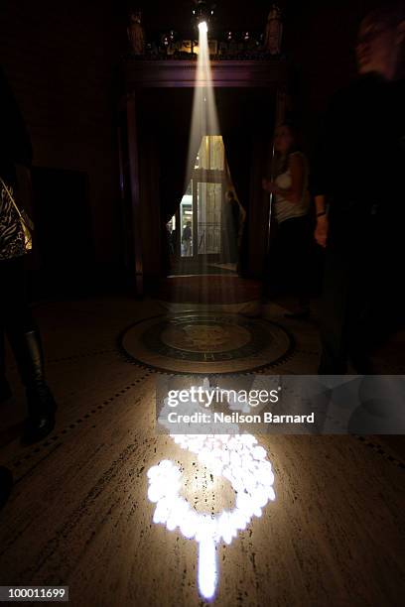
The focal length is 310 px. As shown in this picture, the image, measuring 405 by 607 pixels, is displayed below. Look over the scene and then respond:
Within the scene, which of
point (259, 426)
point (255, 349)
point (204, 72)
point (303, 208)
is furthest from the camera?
point (204, 72)

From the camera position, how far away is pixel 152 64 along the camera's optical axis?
290 cm

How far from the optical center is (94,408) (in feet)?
4.39

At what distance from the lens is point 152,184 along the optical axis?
4.22 meters

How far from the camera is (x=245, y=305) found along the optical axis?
3002 mm

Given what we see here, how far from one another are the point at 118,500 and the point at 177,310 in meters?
2.02

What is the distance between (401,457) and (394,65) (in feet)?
4.38

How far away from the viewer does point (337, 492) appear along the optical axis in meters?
0.92

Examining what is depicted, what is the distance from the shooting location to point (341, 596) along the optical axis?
0.66 meters

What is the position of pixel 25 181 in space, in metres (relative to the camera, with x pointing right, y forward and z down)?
(-1.73, 3.02, -1.20)

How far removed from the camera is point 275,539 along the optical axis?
0.78 metres

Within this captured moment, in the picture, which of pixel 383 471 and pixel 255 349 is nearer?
pixel 383 471

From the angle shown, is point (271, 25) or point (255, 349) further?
point (271, 25)

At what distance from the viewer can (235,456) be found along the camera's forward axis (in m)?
1.06

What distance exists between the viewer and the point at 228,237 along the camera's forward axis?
253 inches

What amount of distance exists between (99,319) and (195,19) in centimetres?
344

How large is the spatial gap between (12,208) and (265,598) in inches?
51.0

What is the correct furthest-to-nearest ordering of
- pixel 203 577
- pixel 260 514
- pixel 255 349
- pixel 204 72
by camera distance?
pixel 204 72 → pixel 255 349 → pixel 260 514 → pixel 203 577

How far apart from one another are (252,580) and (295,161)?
232 centimetres

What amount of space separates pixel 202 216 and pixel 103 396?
563 cm

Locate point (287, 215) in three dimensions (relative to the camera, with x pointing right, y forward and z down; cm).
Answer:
(66, 240, -68)

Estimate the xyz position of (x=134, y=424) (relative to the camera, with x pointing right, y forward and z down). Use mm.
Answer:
(-272, 1234, 482)

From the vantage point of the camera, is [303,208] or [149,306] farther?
[149,306]
